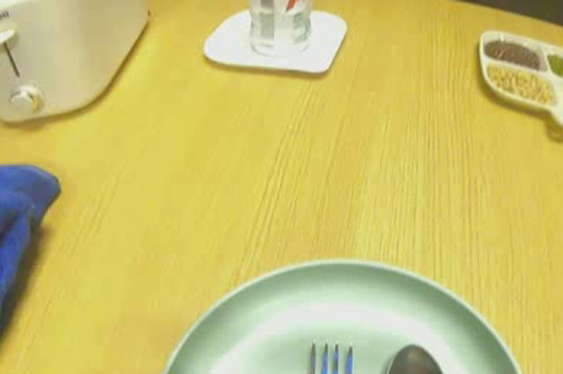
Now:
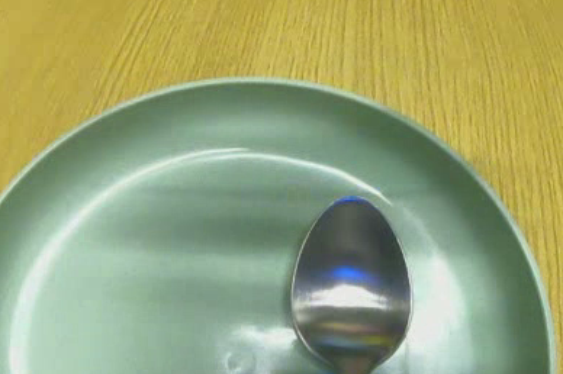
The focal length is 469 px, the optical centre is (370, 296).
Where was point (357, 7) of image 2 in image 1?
[424, 191]
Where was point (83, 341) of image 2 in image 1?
out of view
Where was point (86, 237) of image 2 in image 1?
[250, 352]
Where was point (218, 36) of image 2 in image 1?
[328, 210]
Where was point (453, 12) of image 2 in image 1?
[491, 193]
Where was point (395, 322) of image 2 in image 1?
out of view
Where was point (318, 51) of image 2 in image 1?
[398, 230]
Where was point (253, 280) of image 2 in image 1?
out of view
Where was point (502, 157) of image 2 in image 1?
[516, 313]
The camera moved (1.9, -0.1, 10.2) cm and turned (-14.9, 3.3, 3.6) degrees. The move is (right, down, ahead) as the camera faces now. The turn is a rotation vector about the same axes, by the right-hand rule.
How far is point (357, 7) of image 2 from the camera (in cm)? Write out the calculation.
Same point in image 1: (424, 191)
Lens distortion: too large to triangulate
Depth by eye ≈ 19.4 cm
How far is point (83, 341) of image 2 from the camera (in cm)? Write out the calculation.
Same point in image 1: out of view, so can't triangulate
Depth by eye ≈ 13.0 cm
